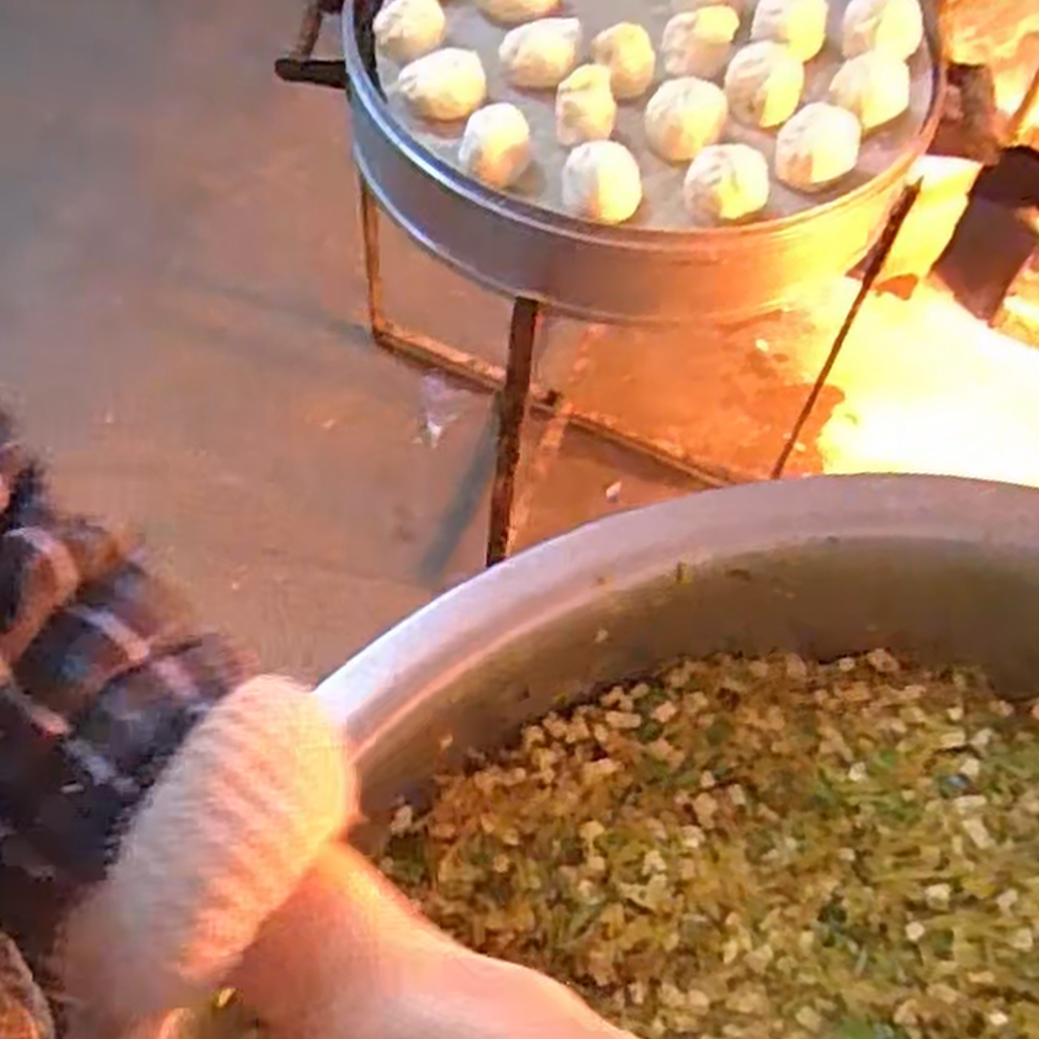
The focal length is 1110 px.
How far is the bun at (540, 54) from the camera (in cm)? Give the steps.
Endpoints: (498, 54), (580, 54)
True span ≈ 7.7 cm
Apparent span = 580 - 498 = 82 px
Distance from the camera = focal length × true span / apparent span = 1110 × 7.7 / 82 = 104.2 cm
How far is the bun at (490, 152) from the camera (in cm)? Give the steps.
Endpoints: (497, 101), (497, 192)
True span ≈ 7.8 cm
Apparent span = 192 - 101 = 91 px
Distance from the camera = focal length × true span / apparent span = 1110 × 7.8 / 91 = 95.1 cm
